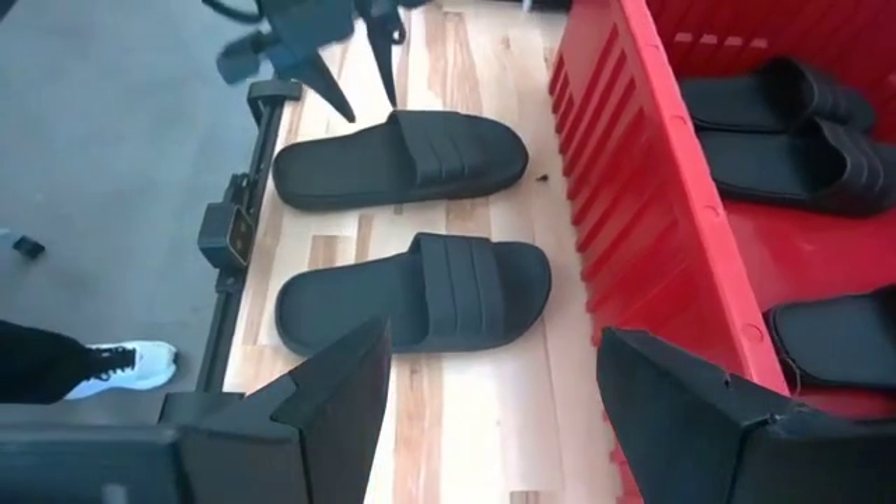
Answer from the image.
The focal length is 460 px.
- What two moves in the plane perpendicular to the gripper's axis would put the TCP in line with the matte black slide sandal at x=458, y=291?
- left 0.3 cm, down 9.9 cm
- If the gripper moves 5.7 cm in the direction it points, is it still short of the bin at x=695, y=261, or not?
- yes
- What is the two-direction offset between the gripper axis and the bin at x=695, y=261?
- right 11.5 cm, down 2.9 cm
